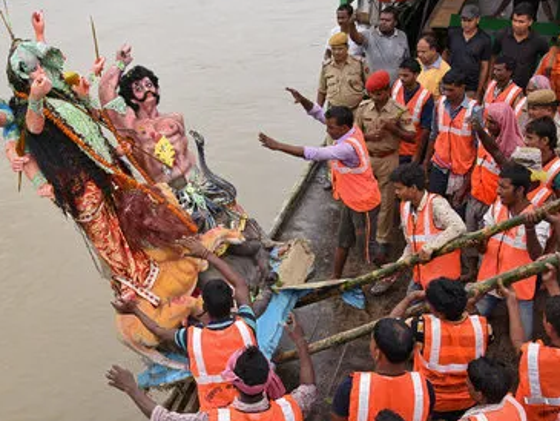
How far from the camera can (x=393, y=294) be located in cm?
582

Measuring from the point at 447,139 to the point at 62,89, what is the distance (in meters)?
3.25

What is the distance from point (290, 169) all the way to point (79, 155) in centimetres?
745

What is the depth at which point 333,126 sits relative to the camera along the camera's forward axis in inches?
210

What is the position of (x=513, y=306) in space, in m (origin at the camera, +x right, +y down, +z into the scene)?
(1.39, 0.57, 3.93)

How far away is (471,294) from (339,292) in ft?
3.68

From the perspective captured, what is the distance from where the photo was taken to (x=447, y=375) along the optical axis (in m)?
3.56

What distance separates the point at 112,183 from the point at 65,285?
4562mm

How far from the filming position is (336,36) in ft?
23.1

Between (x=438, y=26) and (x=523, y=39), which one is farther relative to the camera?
(x=438, y=26)

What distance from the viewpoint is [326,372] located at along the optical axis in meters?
4.95

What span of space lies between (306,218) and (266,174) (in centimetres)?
440

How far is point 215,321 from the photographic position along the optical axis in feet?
11.6

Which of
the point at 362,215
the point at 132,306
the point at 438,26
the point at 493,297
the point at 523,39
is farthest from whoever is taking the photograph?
the point at 438,26

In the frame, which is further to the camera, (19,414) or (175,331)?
(19,414)

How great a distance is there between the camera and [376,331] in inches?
122

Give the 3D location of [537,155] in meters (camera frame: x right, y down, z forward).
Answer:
(1.84, -0.39, 4.79)

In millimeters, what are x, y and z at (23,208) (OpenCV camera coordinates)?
(-4017, -30, 10473)

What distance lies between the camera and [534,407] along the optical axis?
3387mm

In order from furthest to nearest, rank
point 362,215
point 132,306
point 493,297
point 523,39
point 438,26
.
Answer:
point 438,26 → point 523,39 → point 362,215 → point 493,297 → point 132,306

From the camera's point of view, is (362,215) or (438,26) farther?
(438,26)

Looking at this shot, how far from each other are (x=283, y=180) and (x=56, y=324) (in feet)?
15.7

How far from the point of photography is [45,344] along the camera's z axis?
7.58m
